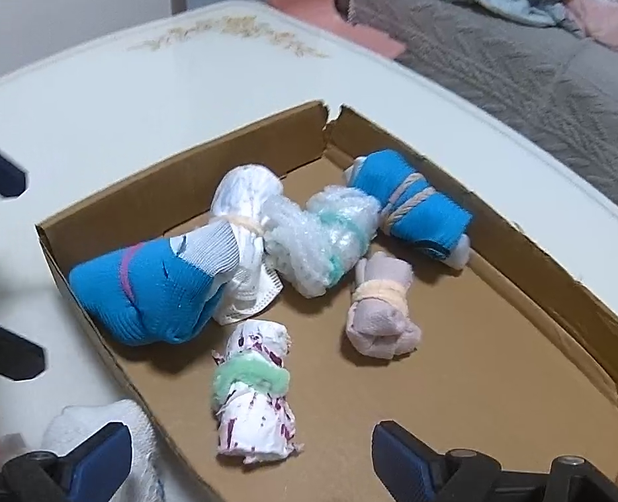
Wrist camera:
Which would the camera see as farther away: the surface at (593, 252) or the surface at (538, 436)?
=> The surface at (593, 252).
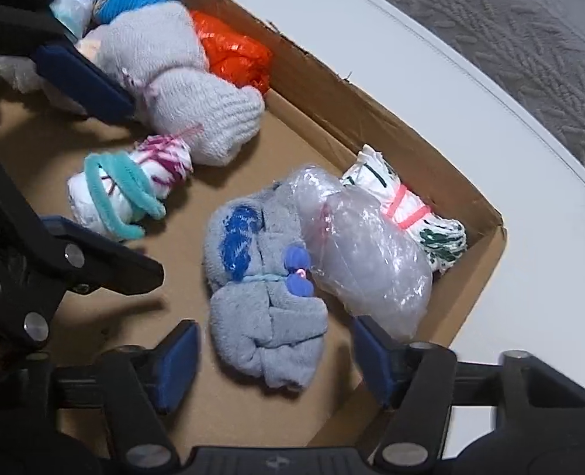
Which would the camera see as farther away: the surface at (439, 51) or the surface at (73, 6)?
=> The surface at (439, 51).
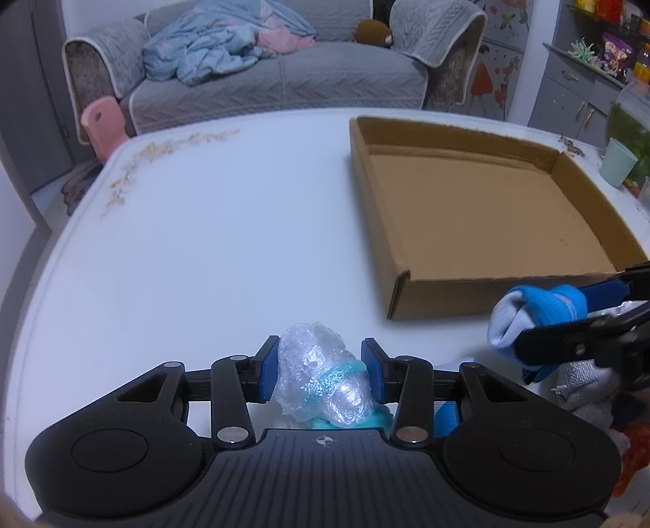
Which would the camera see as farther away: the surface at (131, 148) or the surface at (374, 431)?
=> The surface at (131, 148).
